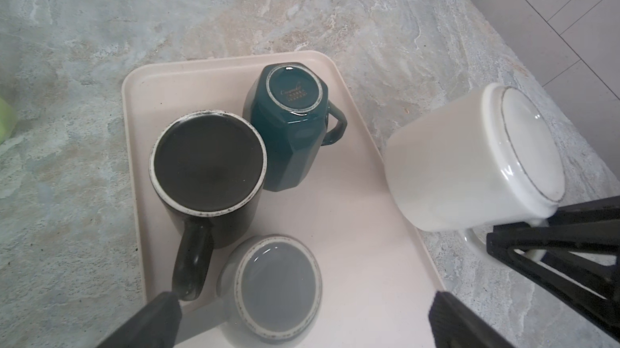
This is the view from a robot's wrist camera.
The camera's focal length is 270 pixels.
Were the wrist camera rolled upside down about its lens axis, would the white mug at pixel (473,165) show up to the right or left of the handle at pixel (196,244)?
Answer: left
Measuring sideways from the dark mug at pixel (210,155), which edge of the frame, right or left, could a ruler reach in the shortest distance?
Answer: left
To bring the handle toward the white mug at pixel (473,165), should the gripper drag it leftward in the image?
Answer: no
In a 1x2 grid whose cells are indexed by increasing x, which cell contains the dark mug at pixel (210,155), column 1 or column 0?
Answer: column 0
